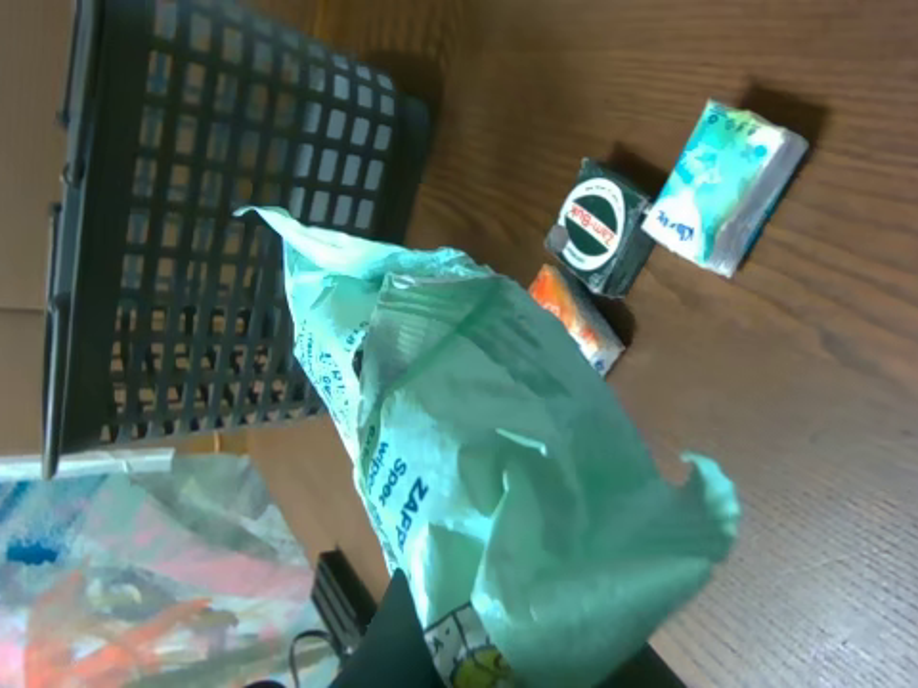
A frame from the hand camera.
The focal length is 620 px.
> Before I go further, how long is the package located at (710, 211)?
~7.1 cm
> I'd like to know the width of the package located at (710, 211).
~5.0 cm
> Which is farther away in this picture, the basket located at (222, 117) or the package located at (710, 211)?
the basket
